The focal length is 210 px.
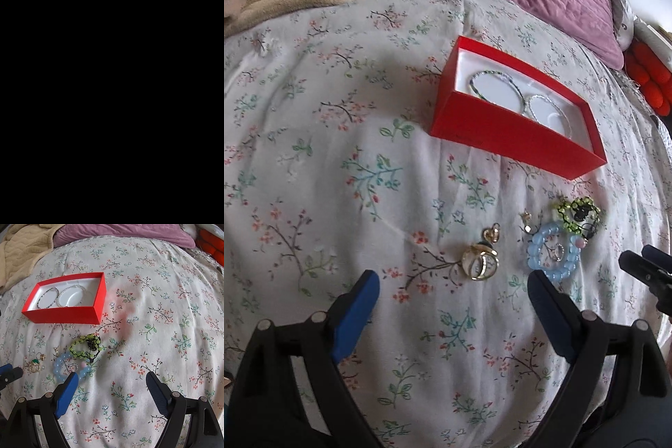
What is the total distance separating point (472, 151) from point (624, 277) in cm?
26.8

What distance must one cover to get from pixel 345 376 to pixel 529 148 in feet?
0.788

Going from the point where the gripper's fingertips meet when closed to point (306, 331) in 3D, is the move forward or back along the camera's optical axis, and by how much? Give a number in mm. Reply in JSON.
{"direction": "back", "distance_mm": 73}

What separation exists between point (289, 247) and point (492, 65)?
0.791 ft

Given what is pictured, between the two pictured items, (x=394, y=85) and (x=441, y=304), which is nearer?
(x=441, y=304)

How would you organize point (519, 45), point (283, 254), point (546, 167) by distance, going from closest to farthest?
point (283, 254) → point (546, 167) → point (519, 45)

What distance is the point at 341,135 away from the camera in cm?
14.4

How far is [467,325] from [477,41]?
250mm

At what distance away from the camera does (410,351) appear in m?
0.128

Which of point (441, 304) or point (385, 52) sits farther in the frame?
point (385, 52)

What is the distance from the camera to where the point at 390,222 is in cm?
14.6

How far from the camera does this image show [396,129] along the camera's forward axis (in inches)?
6.22

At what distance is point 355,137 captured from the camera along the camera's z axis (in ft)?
0.480

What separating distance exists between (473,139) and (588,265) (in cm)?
18.7

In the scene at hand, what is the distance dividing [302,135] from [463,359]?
222 mm

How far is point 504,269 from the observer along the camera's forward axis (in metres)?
0.170

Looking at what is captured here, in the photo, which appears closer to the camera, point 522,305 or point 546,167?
point 522,305

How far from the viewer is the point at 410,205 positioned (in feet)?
0.501

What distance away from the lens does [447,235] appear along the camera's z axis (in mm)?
158

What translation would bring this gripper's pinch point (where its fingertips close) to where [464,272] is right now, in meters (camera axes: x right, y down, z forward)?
(0.010, 0.006, 0.025)

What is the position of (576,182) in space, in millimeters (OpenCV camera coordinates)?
(163, -53, 230)

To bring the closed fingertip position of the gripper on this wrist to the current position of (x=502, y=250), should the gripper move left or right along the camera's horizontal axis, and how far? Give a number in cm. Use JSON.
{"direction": "right", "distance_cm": 4.3}

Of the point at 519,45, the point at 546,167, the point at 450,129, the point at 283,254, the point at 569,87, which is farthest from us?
the point at 569,87

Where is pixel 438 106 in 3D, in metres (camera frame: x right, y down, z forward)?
(-0.009, -0.099, 0.160)

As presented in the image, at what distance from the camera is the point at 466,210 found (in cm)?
16.7

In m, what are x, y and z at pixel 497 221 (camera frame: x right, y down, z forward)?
(0.041, -0.002, 0.175)

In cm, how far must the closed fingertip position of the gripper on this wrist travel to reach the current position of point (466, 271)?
2.9
